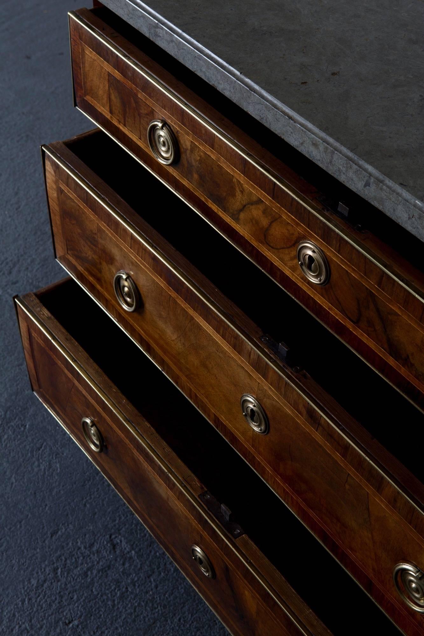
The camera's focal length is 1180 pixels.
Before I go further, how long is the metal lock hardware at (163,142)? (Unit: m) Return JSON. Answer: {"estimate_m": 0.06}
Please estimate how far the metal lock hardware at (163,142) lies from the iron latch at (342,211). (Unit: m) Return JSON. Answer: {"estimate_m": 0.28}
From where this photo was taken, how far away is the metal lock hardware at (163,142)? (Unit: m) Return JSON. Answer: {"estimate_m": 1.44}
